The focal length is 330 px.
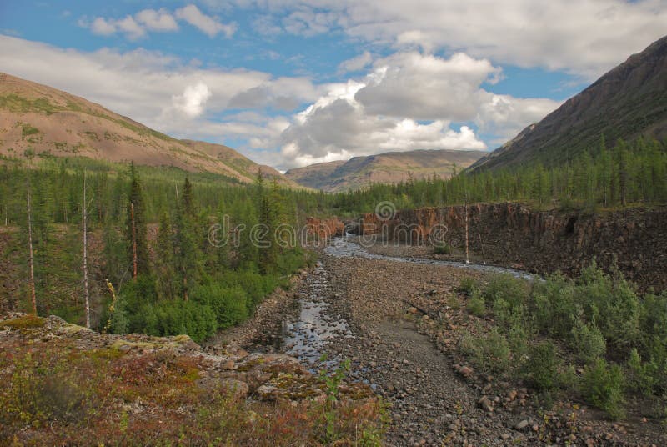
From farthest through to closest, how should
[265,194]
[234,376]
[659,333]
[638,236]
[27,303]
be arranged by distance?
[265,194] → [638,236] → [27,303] → [659,333] → [234,376]

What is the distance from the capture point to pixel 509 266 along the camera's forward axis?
144 feet

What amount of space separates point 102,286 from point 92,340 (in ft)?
66.4

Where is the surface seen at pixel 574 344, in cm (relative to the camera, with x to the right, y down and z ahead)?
(1242, 626, 1706)

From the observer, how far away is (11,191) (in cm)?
5759

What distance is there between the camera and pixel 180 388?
1099cm

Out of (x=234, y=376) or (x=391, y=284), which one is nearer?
(x=234, y=376)

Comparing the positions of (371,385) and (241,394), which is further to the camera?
(371,385)

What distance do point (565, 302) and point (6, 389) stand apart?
25.6 meters

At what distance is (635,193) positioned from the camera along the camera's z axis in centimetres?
4700

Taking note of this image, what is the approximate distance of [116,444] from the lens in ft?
21.8

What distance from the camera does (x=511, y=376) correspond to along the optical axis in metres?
14.7

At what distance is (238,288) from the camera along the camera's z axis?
27953mm

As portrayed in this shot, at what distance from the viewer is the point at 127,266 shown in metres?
29.8

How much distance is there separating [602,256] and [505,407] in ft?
96.4

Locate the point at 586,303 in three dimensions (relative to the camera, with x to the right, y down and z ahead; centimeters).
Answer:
(1579, 502, 2062)

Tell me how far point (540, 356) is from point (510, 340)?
3.91 metres

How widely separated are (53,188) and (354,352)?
72.9m

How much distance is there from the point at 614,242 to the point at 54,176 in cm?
10051

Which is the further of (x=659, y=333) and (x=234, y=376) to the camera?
(x=659, y=333)

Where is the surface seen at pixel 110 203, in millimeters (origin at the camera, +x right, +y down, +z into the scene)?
(-44375, -3898, 65750)

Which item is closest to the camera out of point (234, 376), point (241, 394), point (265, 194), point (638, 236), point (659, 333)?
point (241, 394)

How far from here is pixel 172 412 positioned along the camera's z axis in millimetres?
9188
